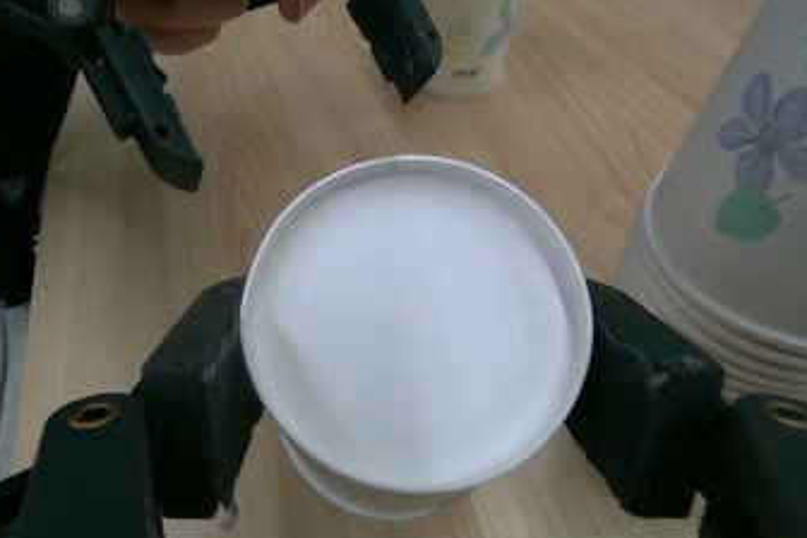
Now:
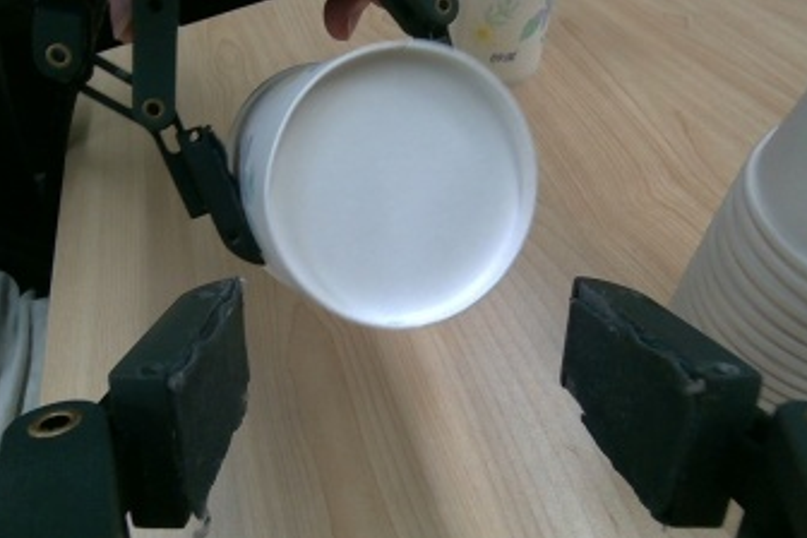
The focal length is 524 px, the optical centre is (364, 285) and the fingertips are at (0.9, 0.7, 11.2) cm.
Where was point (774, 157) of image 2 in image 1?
[663, 193]
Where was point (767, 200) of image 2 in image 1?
[657, 229]
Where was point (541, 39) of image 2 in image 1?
[502, 56]
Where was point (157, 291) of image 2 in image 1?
[132, 299]
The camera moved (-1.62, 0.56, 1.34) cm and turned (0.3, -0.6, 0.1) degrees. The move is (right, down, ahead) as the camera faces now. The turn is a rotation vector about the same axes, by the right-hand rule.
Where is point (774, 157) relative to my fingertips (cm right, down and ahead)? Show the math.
Same point in image 1: (663, 193)
Lens distortion: small
Without the rotation = (663, 193) rotated by (-0.3, 0.6, -0.1) degrees = (670, 195)
Shift in x = 670 − 774 = -104 px
Pixels from centre = 670 − 364 = 306 px
Depth = (focal length × move right − pixels from centre × move ahead) / shift = (524 × (-1.62) − 306 × 1.34) / (-104) = (-848.88 − 410.04) / (-104) = -1258.92 / (-104) = 12.1 cm
Right of the camera = (x − centre x) × depth / focal length = (774 − 364) × 12.1 / 524 = 9.5 cm
Down from the camera = (y − centre y) × depth / focal length = (157 − 285) × 12.1 / 524 = -3.0 cm
From the fingertips = (right, down, depth) − fingertips = (9.5, -3.0, 12.1) − (0.9, 0.7, 11.2) = (8.6, -3.7, 0.9) cm
Between the fingers? no
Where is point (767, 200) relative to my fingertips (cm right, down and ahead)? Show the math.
Same point in image 1: (657, 229)
Lens distortion: small
Without the rotation = (657, 229) rotated by (-0.3, 0.6, -0.1) degrees = (664, 231)
Shift in x = 664 − 767 = -103 px
Pixels from centre = 664 − 364 = 300 px
Depth = (focal length × move right − pixels from centre × move ahead) / shift = (524 × (-1.62) − 300 × 1.34) / (-103) = (-848.88 − 402) / (-103) = -1250.88 / (-103) = 12.1 cm
Right of the camera = (x − centre x) × depth / focal length = (767 − 364) × 12.1 / 524 = 9.3 cm
Down from the camera = (y − centre y) × depth / focal length = (200 − 285) × 12.1 / 524 = -2.0 cm
From the fingertips = (right, down, depth) − fingertips = (9.3, -2.0, 12.1) − (0.9, 0.7, 11.2) = (8.4, -2.7, 0.9) cm
Between the fingers? no
